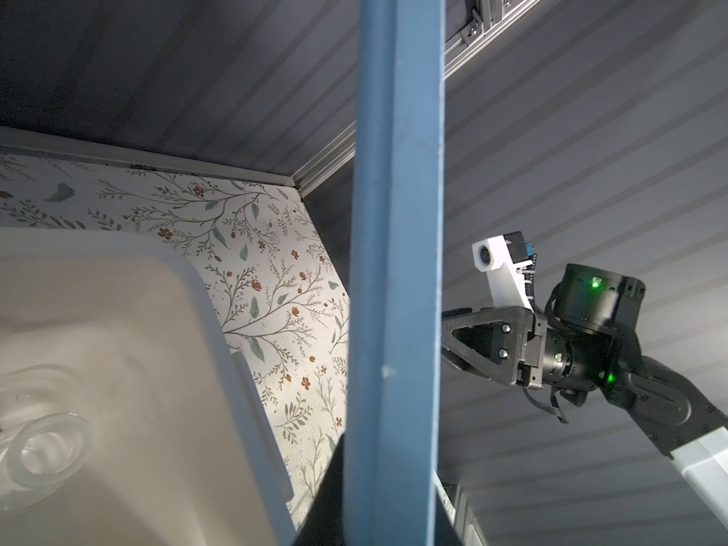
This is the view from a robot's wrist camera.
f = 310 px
which is deeper pixel x=176, y=262 or pixel x=514, y=272
Tell me briefly. -> Of the two, pixel x=176, y=262 and pixel x=514, y=272, the farther is pixel x=514, y=272.
What distance separates pixel x=78, y=439 from the camera (meters)? Tell me briefly. -> The distance between the lens and pixel x=78, y=439 is 0.186 m.
how far away is pixel x=664, y=523 from the camera in this shot
(Unit: meters) Tell me briefly. -> The z-distance from the camera to pixel x=664, y=523 is 0.518 m.
What's the distance between pixel x=209, y=454 and pixel x=514, y=272 (meters)? Tell me briefly. -> The real-world distance between pixel x=209, y=454 and pixel x=514, y=272 is approximately 0.286 m.
